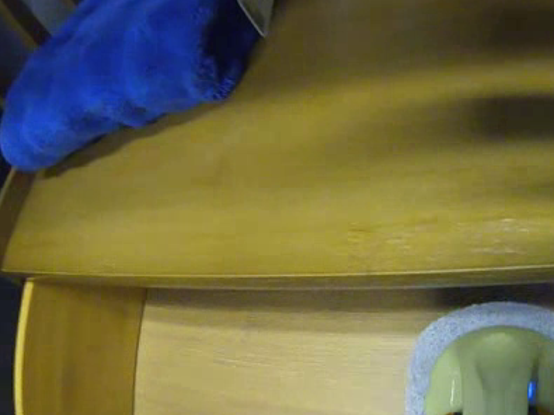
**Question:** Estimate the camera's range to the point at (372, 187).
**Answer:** Approximately 5.8 inches.

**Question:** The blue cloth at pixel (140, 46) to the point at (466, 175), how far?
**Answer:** approx 5.9 inches

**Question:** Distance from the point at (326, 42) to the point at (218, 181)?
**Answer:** It comes to 3.5 inches.

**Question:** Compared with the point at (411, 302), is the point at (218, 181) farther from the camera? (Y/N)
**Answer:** N

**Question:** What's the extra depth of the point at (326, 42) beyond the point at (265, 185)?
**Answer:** The gap is 1.4 inches.

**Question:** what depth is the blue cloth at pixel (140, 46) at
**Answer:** Around 7.3 inches.

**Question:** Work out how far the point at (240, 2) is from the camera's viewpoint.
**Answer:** I'd estimate 8.2 inches.

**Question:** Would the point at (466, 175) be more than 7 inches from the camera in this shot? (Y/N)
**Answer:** N

